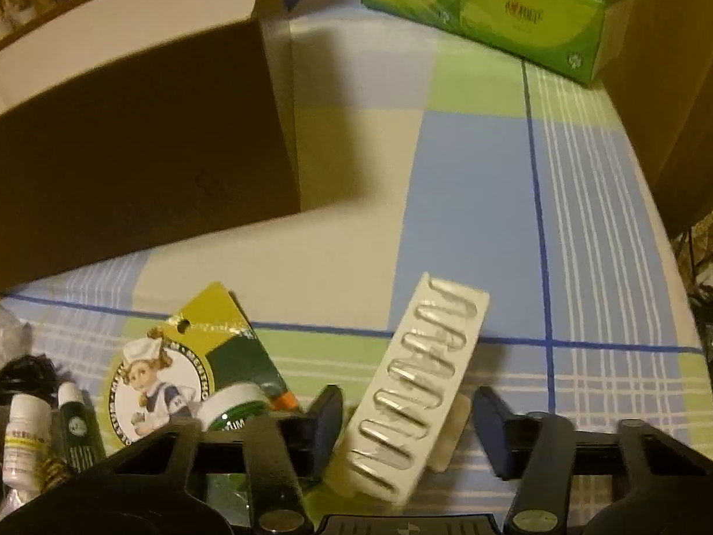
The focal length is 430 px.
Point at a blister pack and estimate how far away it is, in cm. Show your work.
Pixel: (421, 396)
Edges: (376, 371), (453, 406)
Apparent span = sqrt((453 - 376)**2 + (406 - 371)**2) = 85 px
Physical span ~ 2.8 cm
Depth = focal length * physical span / apparent span = 430 * 2.8 / 85 = 14.2 cm
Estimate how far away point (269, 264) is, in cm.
21.6
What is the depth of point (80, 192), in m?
0.172
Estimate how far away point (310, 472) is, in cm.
9.4
